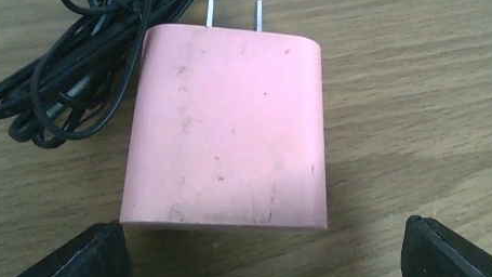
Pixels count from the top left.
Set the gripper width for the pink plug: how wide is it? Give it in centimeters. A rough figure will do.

4

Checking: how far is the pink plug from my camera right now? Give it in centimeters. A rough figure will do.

9

